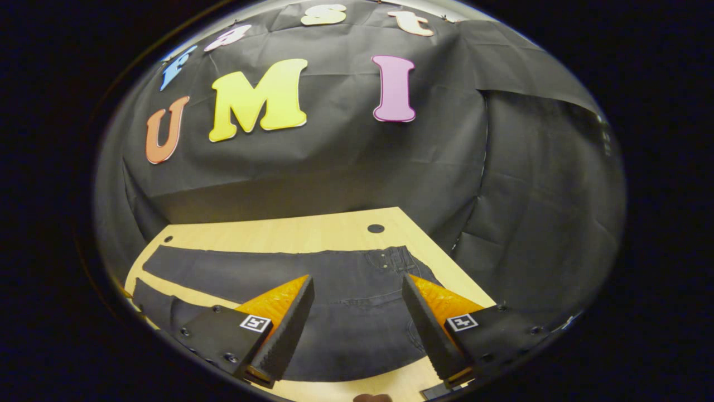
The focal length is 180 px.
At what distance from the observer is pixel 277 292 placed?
0.344ft

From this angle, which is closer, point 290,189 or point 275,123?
point 275,123

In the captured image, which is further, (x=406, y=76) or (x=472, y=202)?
(x=472, y=202)

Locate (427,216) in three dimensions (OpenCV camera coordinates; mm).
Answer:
(314, 55, 761)

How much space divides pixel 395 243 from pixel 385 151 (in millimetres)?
378

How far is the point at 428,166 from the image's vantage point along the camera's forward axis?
71.2 cm

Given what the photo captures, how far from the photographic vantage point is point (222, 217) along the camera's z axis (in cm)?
57.9

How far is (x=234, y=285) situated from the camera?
301 millimetres

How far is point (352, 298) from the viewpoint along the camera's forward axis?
0.293m

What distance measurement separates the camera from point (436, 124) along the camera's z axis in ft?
2.063

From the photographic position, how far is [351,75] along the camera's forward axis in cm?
47.7

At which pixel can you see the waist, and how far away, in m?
[393, 258], 0.403 m

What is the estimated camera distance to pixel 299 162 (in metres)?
0.560

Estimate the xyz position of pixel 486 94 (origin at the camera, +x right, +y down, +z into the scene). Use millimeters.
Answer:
(657, -643, 553)

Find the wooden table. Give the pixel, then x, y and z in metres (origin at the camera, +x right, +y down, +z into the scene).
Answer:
(278, 231), at (-0.266, 0.101, 0.557)

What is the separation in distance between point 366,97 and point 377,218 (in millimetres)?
505

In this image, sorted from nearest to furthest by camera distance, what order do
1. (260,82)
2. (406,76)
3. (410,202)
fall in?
1. (260,82)
2. (406,76)
3. (410,202)

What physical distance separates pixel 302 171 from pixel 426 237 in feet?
1.548

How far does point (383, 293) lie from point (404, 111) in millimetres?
667
